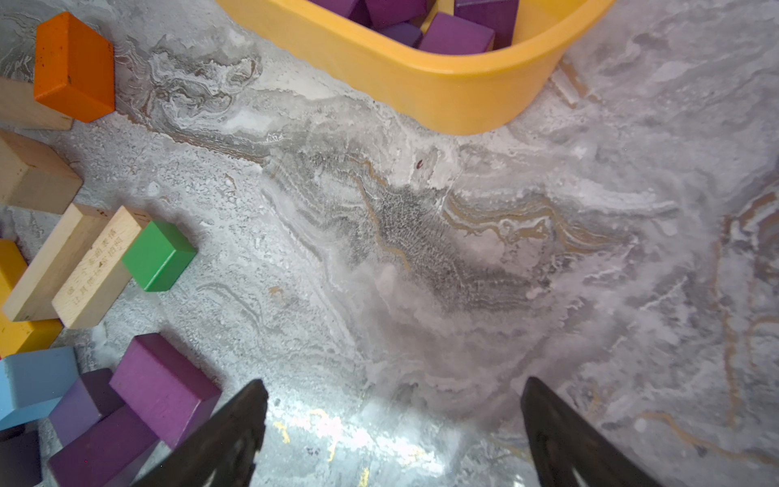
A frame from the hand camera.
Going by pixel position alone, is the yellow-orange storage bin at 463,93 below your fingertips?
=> No
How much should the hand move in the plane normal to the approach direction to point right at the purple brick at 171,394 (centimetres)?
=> 11.9 left, then 4.9 down
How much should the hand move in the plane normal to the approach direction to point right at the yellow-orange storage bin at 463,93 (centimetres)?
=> 2.6 right, then 8.7 up
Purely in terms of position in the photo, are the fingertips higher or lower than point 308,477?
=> Higher
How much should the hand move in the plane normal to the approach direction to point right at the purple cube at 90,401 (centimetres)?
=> 17.3 left, then 6.1 down
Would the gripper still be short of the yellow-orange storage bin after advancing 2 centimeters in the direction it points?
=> Yes
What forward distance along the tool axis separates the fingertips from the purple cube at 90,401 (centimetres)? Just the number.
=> 3.8
